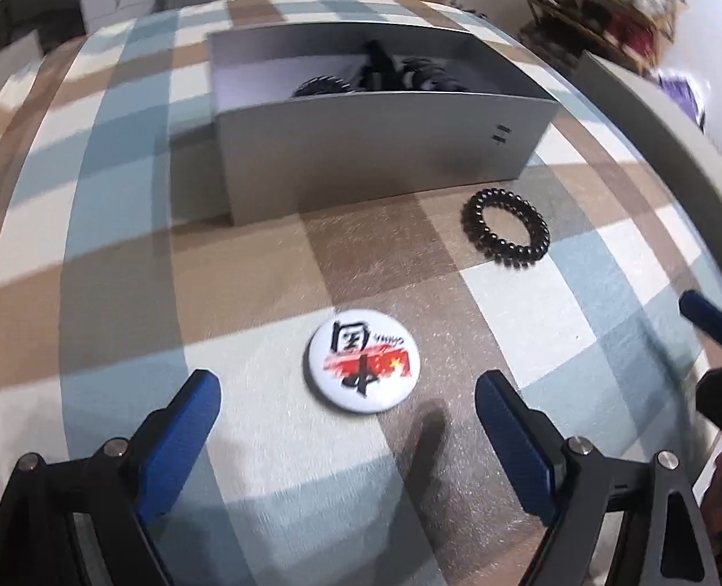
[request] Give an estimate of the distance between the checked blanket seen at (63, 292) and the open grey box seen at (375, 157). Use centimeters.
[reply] 16.5cm
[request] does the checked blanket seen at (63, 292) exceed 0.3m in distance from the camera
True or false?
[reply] false
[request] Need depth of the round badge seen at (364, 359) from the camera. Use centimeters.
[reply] 13.0cm
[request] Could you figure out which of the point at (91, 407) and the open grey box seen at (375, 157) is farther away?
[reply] the open grey box seen at (375, 157)
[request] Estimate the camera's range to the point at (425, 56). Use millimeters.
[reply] 203mm
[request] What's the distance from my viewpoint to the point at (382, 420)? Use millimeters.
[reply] 126mm
